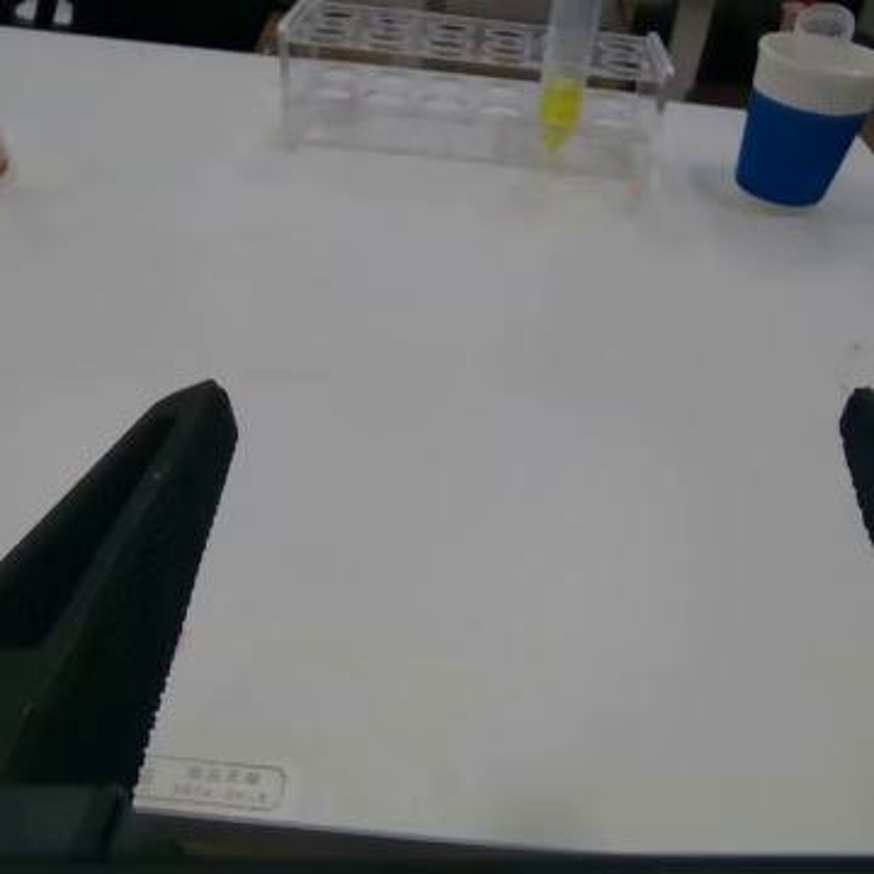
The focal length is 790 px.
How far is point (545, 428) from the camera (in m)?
0.335
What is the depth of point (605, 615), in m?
0.268
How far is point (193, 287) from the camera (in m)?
0.388
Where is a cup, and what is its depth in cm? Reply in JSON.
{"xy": [821, 76], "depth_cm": 44.0}
